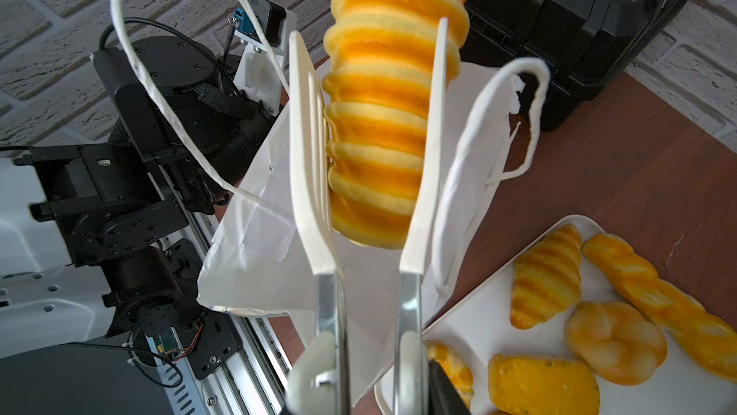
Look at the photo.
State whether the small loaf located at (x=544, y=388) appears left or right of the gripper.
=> Right
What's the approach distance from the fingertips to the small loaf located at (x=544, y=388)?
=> Approximately 0.135 metres
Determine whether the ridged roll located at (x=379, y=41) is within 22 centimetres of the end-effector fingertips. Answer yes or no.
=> Yes
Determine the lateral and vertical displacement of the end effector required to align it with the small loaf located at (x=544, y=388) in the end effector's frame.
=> Right: 0.186 metres, down: 0.200 metres
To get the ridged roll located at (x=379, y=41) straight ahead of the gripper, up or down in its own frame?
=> Up
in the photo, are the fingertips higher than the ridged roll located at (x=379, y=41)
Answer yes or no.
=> No
